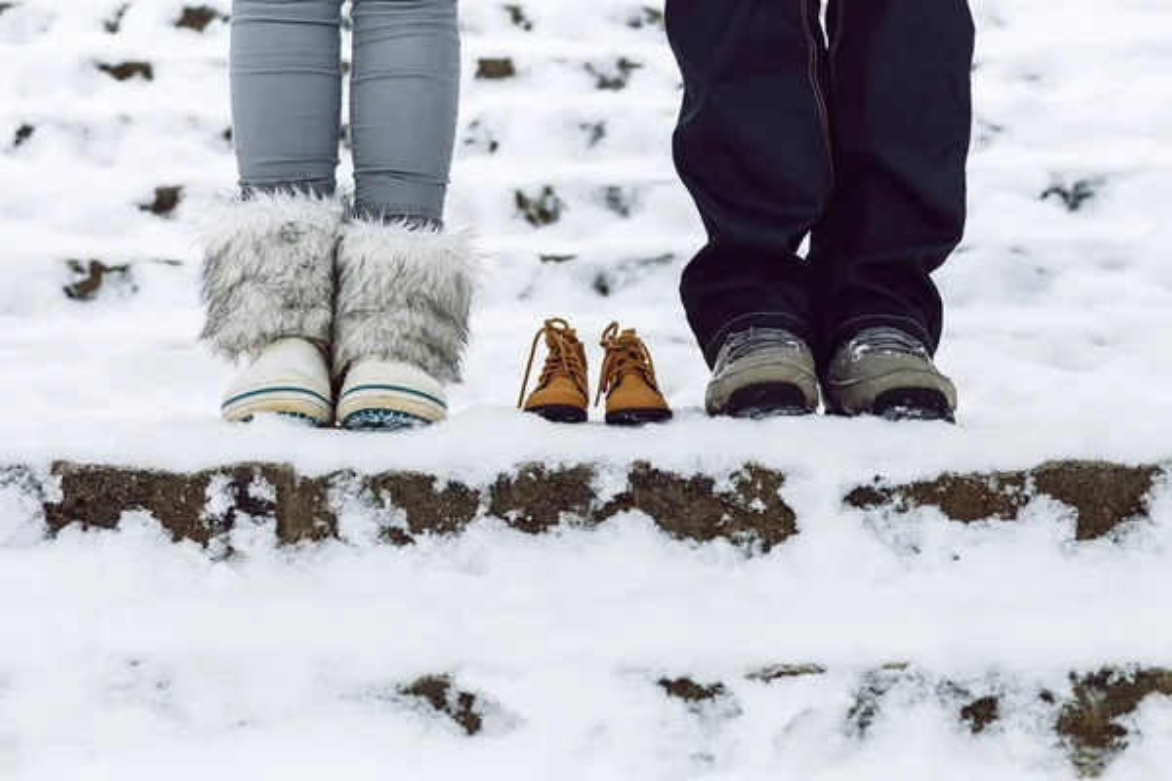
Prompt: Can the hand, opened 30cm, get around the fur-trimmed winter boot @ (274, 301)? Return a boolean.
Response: true

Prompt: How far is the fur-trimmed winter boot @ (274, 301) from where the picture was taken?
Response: 168.0cm

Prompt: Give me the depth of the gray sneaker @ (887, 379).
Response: 164.1cm

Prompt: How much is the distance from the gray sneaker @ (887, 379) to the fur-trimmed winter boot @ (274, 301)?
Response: 59.7cm

